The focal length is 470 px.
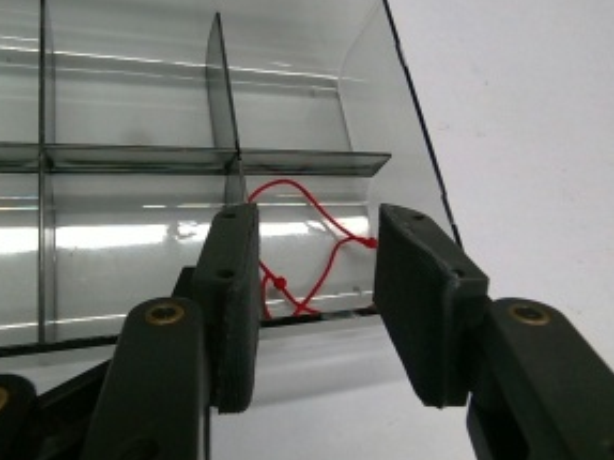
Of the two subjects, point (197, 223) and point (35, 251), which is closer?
point (35, 251)

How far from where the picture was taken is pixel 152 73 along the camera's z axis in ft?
0.610

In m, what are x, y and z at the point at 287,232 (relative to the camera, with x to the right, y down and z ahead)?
(-0.008, 0.001, 0.178)

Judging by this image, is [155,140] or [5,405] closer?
[5,405]

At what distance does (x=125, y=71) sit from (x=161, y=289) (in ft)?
0.296

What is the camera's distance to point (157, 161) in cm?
16.0

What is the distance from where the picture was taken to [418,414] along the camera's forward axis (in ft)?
0.563

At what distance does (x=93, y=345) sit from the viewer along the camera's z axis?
10.2 cm

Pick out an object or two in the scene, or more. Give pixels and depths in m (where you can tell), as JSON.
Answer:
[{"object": "box", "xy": [99, 112], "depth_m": 0.172}, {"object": "red string", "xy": [332, 219]}]

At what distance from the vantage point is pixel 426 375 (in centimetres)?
8.5

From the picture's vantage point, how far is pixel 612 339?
22.0cm

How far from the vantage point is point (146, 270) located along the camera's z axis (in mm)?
155

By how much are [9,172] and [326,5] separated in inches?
5.47

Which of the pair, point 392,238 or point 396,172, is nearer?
point 392,238

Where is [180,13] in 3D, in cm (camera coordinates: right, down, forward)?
(-5.5, -9.3, 20.0)

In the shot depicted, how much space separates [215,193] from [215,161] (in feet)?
0.043

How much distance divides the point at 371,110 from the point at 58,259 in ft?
0.428

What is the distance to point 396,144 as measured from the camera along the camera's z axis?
178mm
